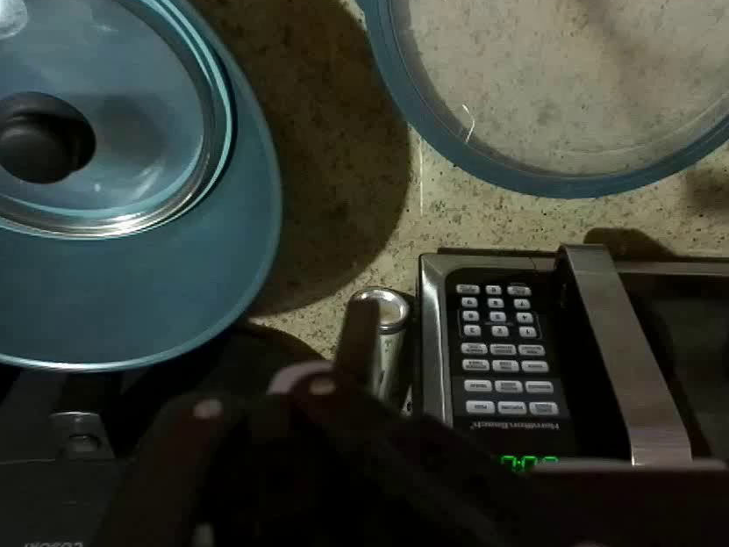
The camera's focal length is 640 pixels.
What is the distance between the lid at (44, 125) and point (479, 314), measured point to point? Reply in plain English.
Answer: I get 29.2 cm.
